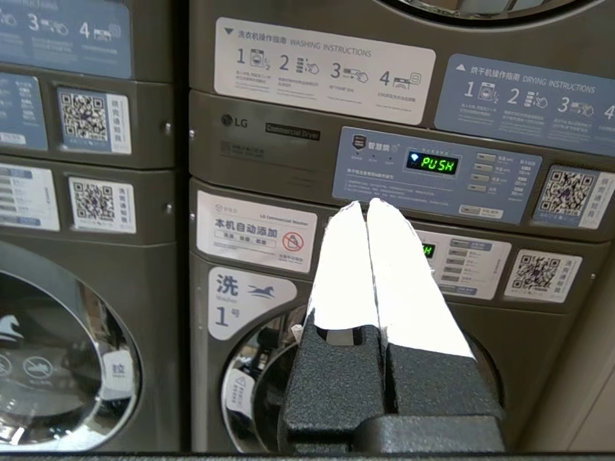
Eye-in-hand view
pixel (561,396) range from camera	784 mm
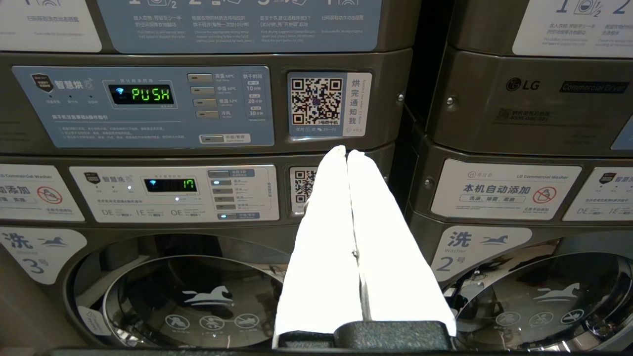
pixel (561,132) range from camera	422 mm
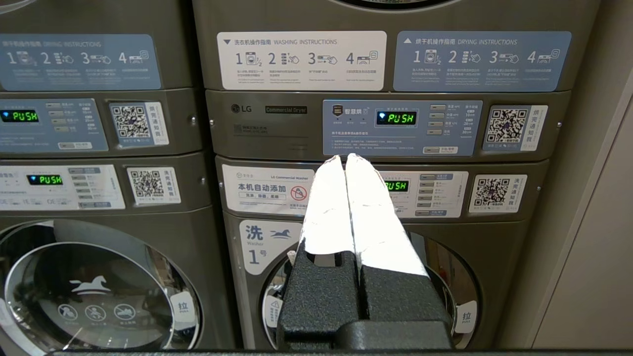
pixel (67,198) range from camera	682 mm
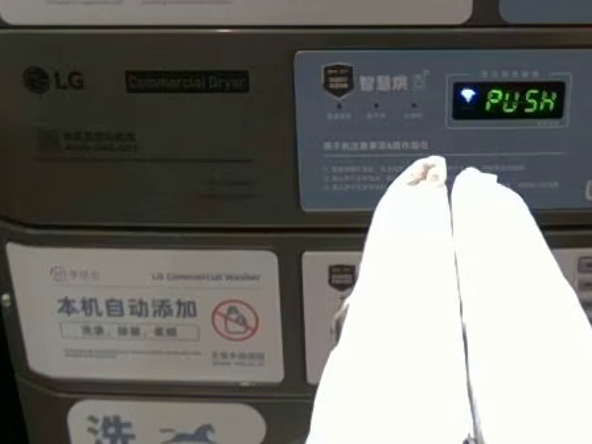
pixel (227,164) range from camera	563 mm
